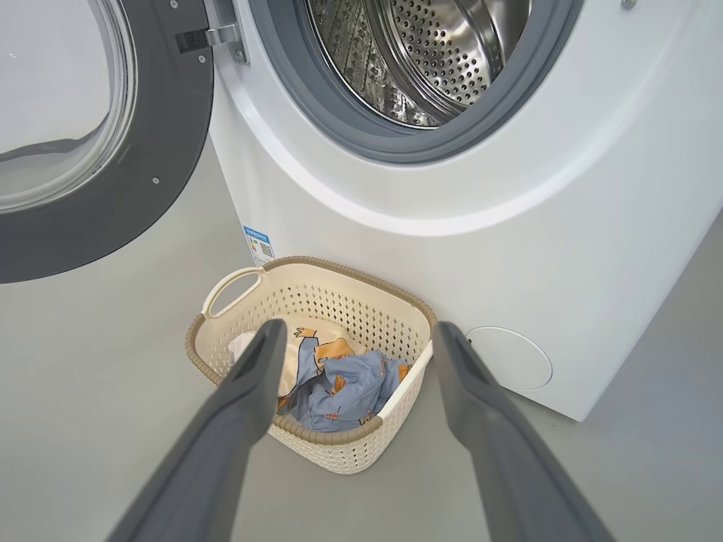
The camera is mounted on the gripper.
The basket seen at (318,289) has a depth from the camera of 572 millimetres.
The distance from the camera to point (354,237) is 492 millimetres.
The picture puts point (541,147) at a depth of 309 millimetres.
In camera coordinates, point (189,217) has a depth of 940 millimetres.
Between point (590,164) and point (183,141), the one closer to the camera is point (590,164).
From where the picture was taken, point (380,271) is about 504 millimetres away.
